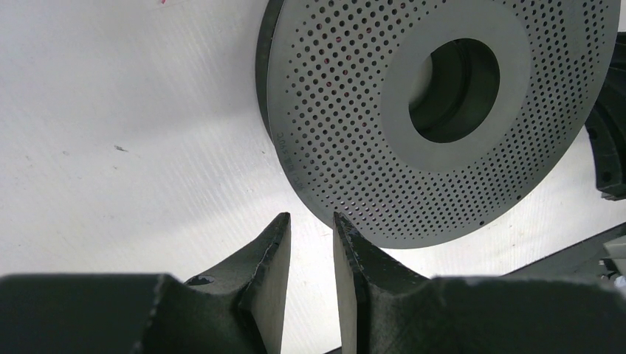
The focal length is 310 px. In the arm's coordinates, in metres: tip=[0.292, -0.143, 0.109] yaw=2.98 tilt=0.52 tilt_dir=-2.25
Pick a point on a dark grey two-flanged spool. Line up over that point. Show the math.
Dark grey two-flanged spool: at (420, 189)
Where the gripper would land: (300, 196)
Error right in the image ~ 0.077 m
Error up in the image ~ -0.005 m, ignoring height (the point only appears above the landing spot because of the viewpoint)
Image right, in the arm's axes = (cos(yaw), sin(yaw)) = (cos(2.98), sin(2.98)) = (-0.987, 0.161)
Image up, in the arm's axes = (-sin(yaw), cos(yaw)) = (-0.161, -0.987)
Move = error right * image right + error up * image up = 0.077 * (-0.987, 0.161) + (-0.005) * (-0.161, -0.987) = (-0.075, 0.017) m
Target = tip + move = (0.292, -0.143) + (-0.075, 0.017) = (0.217, -0.126) m
Distance to move = sqrt((-0.075)**2 + 0.017**2) = 0.077 m
Already lined up (within 0.02 m)? 0.077 >= 0.02, so no
